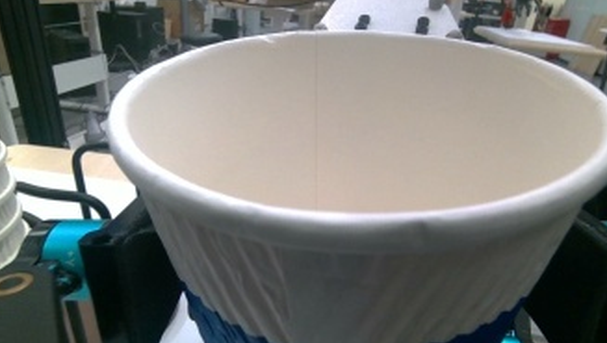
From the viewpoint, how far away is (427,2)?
15.4 centimetres

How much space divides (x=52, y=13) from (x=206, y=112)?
3.112 meters

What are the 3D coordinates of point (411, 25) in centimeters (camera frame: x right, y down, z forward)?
(3.9, -5.3, 14.6)

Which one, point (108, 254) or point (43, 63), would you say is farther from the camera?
point (43, 63)

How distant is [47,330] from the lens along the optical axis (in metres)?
0.052

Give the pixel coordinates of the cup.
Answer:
(357, 195)

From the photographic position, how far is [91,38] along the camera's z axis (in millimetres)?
2554

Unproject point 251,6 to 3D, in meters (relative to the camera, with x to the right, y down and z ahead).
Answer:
(-0.297, -0.943, 2.332)

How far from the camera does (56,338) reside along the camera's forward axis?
51 millimetres

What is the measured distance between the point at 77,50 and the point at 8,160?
240.0 centimetres

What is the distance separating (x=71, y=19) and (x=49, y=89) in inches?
70.07

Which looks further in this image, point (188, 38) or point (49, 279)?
point (188, 38)

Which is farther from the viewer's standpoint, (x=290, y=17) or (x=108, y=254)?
(x=290, y=17)

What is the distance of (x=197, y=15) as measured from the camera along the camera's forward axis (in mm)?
3870

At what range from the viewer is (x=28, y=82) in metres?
1.187

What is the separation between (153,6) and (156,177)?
173.46 inches

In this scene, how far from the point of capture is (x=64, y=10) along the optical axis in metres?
2.610

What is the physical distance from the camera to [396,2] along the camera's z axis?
0.514ft
